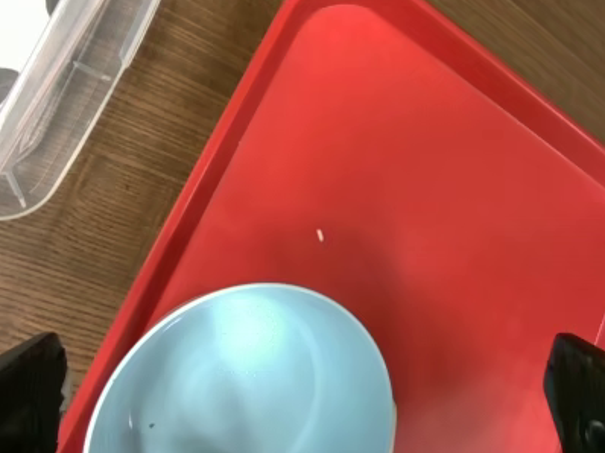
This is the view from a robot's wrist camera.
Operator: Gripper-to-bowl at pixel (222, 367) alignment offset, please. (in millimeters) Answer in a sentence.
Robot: Lining up the fingers on the bowl at pixel (222, 367) means moving them 40 mm left and 101 mm down.
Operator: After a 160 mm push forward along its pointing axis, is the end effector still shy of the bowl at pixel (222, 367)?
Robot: No.
